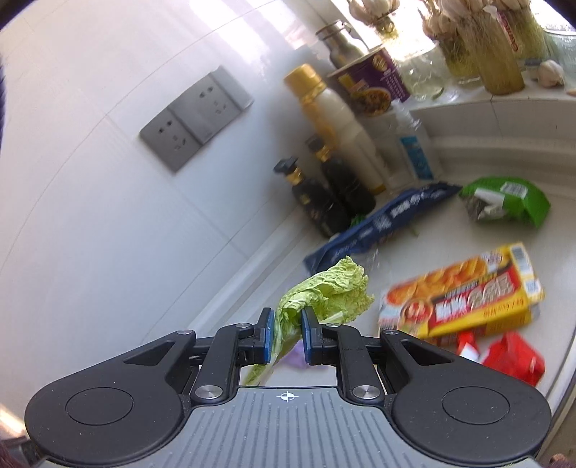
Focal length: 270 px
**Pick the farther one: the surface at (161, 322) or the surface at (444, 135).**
surface at (161, 322)

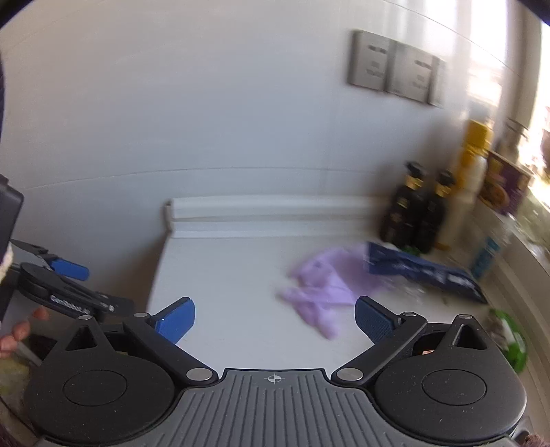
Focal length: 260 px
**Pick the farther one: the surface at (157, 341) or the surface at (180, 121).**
surface at (180, 121)

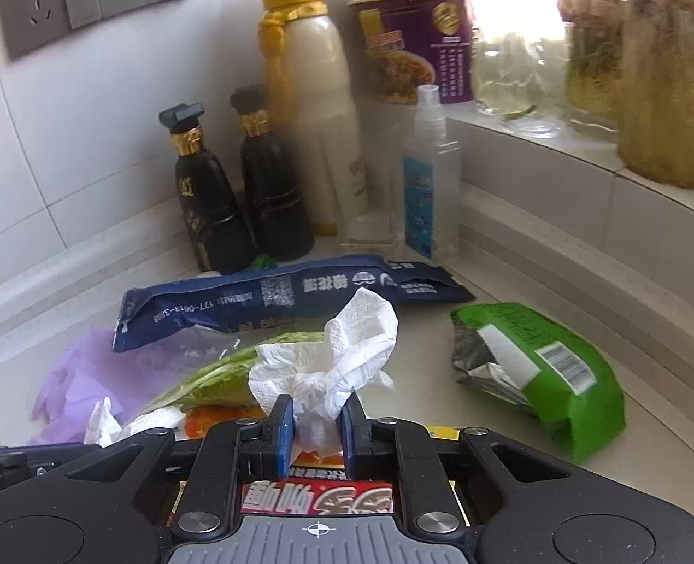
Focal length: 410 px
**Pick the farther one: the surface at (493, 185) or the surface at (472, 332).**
surface at (493, 185)

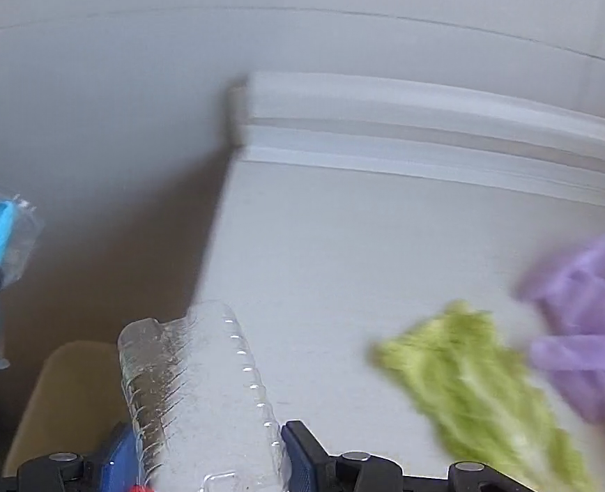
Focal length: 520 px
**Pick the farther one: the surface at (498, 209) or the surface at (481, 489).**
surface at (498, 209)

